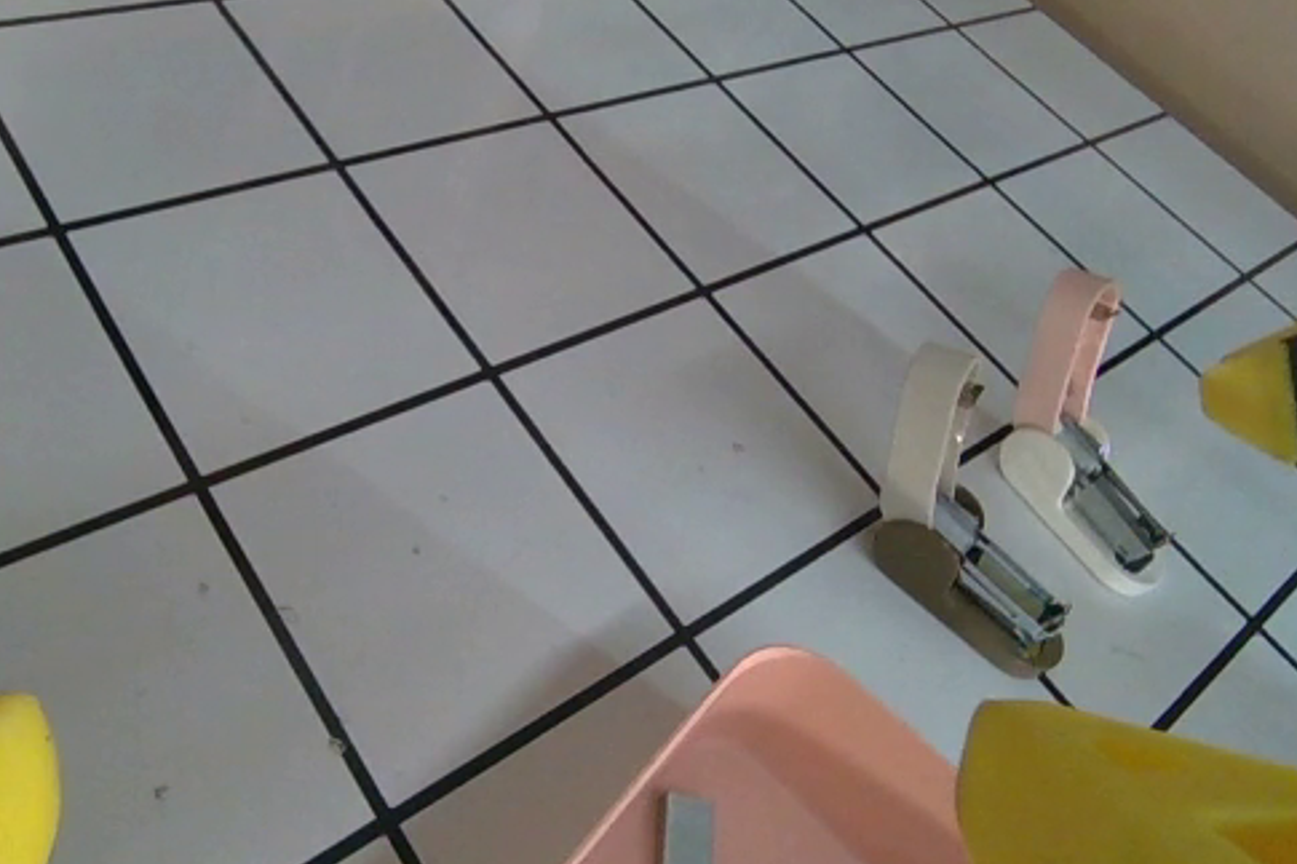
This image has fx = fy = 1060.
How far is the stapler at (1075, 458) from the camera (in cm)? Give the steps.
True size ≈ 9.7 cm
Endpoints: (1045, 305), (1099, 581)
Size in pixels = sqrt((1099 - 1045)^2 + (581 - 305)^2) = 281 px
Distance from the camera = focal length * true size / size in pixels = 1060 * 9.7 / 281 = 36.6 cm
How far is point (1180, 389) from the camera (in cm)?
44.0
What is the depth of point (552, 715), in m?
0.273
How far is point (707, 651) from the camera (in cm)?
29.8
